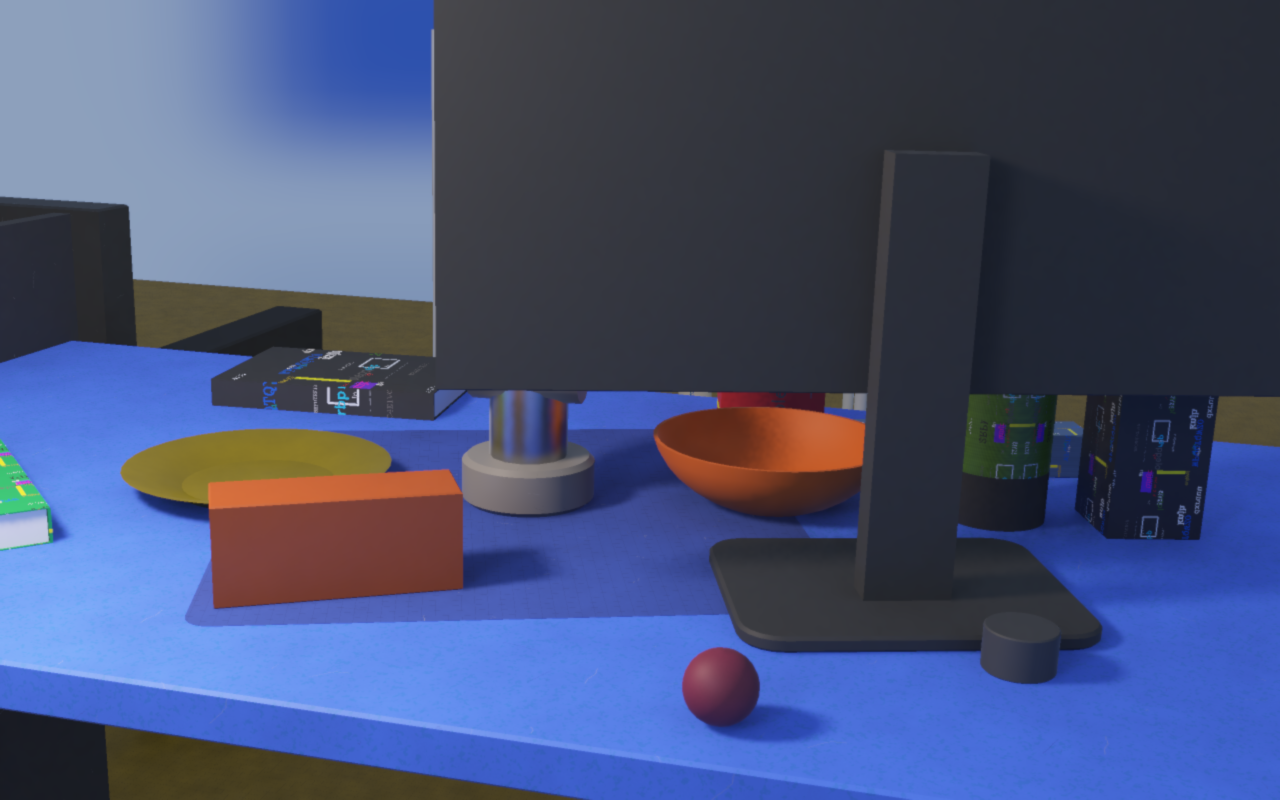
Query: quick check: the book seen at x=335, y=384 or the cylinder seen at x=1020, y=647 closer to cam?
Result: The cylinder
Query: In this picture, how far from the camera is the plate seen at x=248, y=460? Use inches.
Result: 44.8 in
Query: The monitor seen at x=863, y=244 is how far from the camera? Use inches.
Result: 33.3 in
Query: What is the depth value of the spot at pixel x=62, y=204? Use inches.
Result: 100.7 in
Query: the depth at the spot at pixel x=515, y=273? Use inches.
Result: 32.8 in
Query: How far off is the spot at pixel x=935, y=410 from whoever took this picture? Use inches.
Result: 33.4 in
